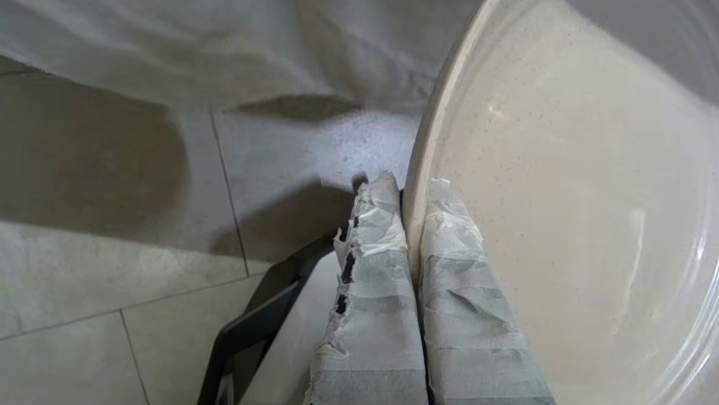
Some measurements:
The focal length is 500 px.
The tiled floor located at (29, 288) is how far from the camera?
65.1 centimeters
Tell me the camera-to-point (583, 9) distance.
16.8 centimeters
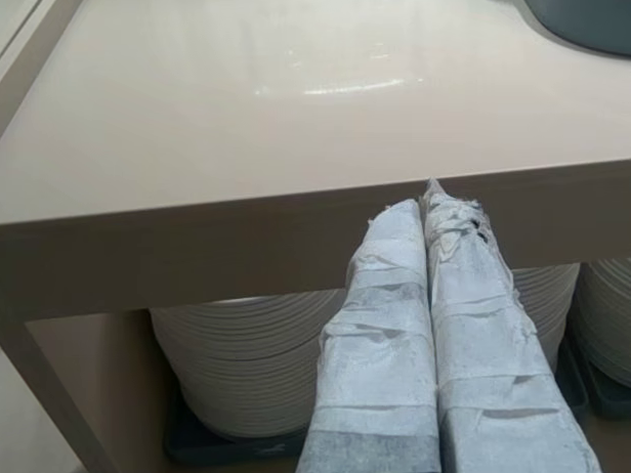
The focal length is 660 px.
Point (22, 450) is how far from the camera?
78.6 centimeters
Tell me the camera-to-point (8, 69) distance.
55.0 centimeters
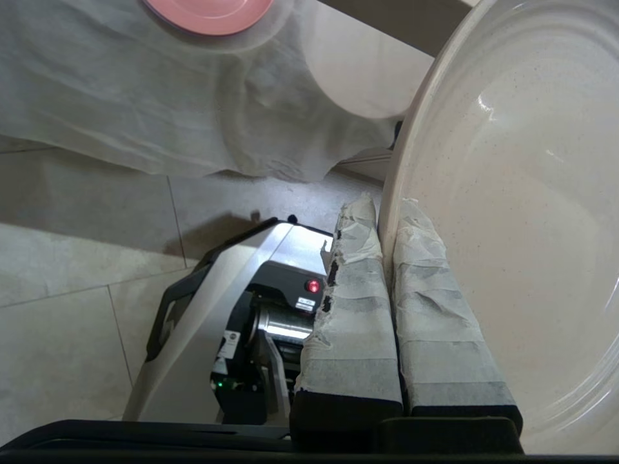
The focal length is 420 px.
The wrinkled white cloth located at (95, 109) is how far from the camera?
65.7 centimeters
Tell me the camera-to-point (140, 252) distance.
104.8 centimeters
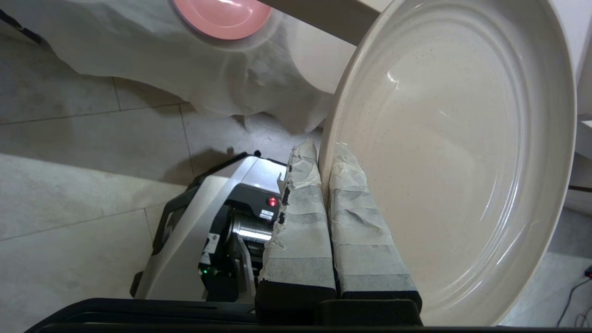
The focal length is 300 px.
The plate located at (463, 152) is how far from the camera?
18.1 centimeters
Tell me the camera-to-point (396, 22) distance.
14.2 centimeters
